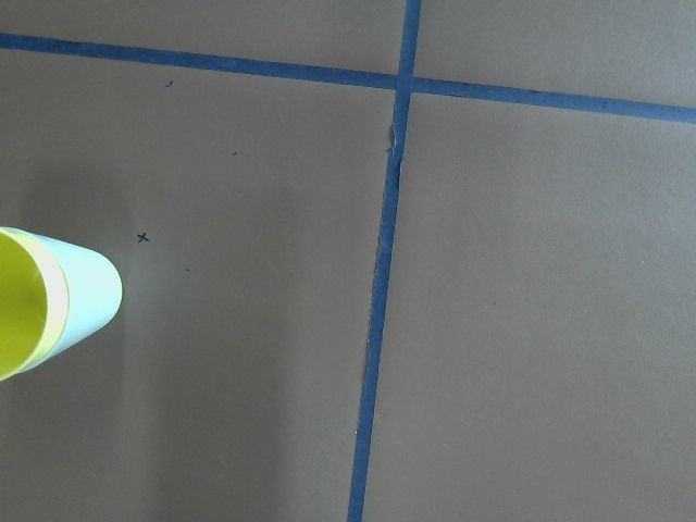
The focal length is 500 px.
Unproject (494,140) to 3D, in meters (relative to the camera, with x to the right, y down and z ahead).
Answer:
(0.098, -0.080, 0.341)

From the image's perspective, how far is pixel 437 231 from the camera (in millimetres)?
341

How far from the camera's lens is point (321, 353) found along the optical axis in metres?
0.34

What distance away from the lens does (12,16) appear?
33.9 centimetres

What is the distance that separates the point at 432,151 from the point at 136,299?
0.734 ft

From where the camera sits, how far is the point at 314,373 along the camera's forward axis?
13.42 inches

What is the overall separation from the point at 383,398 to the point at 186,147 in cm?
21.6

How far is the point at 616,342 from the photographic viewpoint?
13.45 inches

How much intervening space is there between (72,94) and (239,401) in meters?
0.24

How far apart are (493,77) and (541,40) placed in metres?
0.04

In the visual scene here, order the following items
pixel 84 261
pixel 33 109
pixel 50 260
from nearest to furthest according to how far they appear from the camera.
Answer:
pixel 50 260 → pixel 84 261 → pixel 33 109

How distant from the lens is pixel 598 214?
34.1 cm

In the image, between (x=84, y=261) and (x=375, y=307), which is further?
(x=375, y=307)

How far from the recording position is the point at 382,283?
341mm

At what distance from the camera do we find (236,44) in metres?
0.34

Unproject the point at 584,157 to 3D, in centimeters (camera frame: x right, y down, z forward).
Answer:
(15.9, -6.9, 34.1)

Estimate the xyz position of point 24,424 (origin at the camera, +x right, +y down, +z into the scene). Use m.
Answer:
(-0.220, 0.112, 0.340)

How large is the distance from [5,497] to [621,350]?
0.43 meters

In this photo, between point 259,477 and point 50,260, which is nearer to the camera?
point 50,260

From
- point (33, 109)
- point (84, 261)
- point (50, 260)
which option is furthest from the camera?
point (33, 109)

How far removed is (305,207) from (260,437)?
6.27 inches

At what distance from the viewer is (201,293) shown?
340 mm
